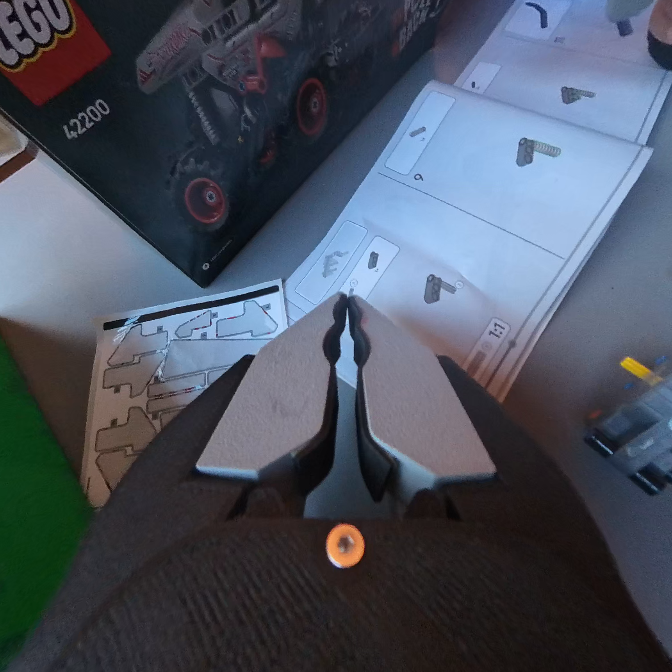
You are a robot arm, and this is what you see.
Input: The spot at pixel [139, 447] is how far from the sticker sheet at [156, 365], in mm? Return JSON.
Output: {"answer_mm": 43}
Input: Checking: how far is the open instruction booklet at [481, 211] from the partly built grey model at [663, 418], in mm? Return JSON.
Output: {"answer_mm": 122}
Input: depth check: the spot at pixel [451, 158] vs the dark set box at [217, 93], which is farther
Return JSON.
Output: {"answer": "spot at pixel [451, 158]"}
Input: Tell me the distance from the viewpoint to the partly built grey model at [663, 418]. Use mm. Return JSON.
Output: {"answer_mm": 101}
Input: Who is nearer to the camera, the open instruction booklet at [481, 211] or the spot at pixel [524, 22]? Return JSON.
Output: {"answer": "open instruction booklet at [481, 211]"}
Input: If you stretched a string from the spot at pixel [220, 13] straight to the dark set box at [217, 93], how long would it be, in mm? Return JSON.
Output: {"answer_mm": 26}
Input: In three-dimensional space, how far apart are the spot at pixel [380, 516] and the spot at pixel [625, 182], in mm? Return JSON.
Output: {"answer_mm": 201}
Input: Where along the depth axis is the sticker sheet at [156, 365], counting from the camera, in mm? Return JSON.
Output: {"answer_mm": 185}
